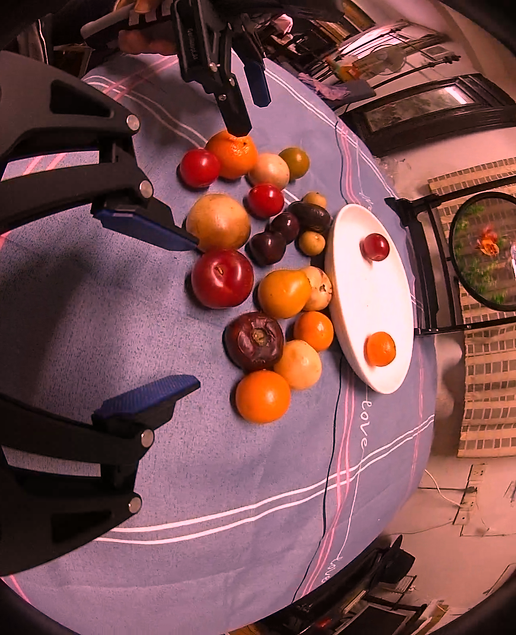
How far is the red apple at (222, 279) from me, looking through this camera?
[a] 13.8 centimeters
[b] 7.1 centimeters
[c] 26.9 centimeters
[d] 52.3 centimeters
a
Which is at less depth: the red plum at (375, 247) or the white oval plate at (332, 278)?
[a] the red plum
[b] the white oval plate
b
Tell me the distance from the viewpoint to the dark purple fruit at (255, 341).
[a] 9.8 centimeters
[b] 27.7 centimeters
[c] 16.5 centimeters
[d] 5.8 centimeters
c
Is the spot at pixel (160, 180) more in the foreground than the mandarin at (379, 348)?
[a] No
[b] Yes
b
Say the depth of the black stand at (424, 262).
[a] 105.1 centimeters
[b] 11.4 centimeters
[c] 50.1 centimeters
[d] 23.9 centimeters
c
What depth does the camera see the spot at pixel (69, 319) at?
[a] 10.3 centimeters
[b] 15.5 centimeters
a
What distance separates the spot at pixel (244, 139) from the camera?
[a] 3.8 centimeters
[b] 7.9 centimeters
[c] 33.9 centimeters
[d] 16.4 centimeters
d
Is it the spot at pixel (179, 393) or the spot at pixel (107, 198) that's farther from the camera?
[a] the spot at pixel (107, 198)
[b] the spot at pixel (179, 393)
b
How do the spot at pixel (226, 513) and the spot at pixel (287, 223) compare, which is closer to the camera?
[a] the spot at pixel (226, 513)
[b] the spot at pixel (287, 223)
a
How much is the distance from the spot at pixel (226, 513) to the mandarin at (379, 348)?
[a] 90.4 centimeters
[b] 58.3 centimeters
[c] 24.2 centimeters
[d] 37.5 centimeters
c
